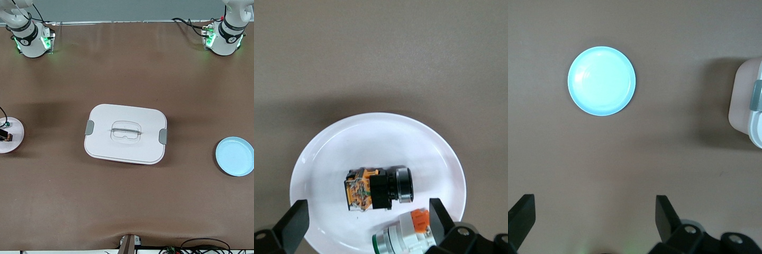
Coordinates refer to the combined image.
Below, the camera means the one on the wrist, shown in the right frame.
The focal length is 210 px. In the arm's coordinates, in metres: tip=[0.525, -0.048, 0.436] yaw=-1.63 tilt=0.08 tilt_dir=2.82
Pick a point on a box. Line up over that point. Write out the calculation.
Box: at (759, 106)
Where the gripper would land: (607, 126)
Gap right in the image ≈ 0.324 m
Gap up in the image ≈ 0.060 m
Image right, in the arm's axes = (cos(yaw), sin(yaw)) = (cos(-1.63), sin(-1.63)) = (-0.059, -0.998)
Image up, in the arm's axes = (-sin(yaw), cos(yaw)) = (0.998, -0.059)
Move = gap right × image right + gap up × image up = 0.324 × (-0.059, -0.998) + 0.060 × (0.998, -0.059) = (0.041, -0.327) m
New position = tip + move = (0.525, -0.048) + (0.041, -0.327) = (0.566, -0.375) m
Length of the move = √(0.041² + (-0.327)²) = 0.330 m
Lined up to begin with (within 0.02 m)? 0.330 ≥ 0.02, so no
